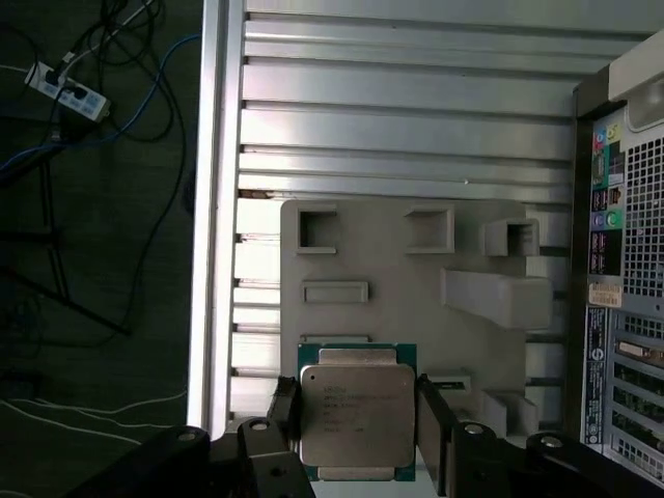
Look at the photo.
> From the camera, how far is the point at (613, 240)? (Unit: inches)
Approximately 12.8 in.
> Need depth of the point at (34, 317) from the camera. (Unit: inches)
Approximately 47.1 in.
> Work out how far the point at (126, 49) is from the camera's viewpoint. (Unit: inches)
Approximately 47.1 in.
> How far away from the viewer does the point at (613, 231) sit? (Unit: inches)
Approximately 12.8 in.
